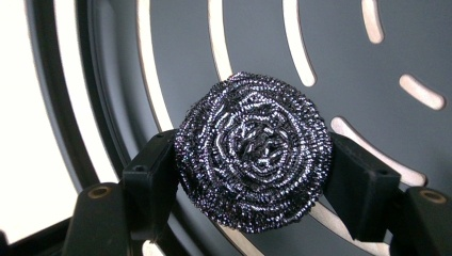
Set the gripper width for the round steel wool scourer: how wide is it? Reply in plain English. My estimate is 5.3 cm.
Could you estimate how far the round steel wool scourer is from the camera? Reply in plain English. About 7.8 cm from the camera.
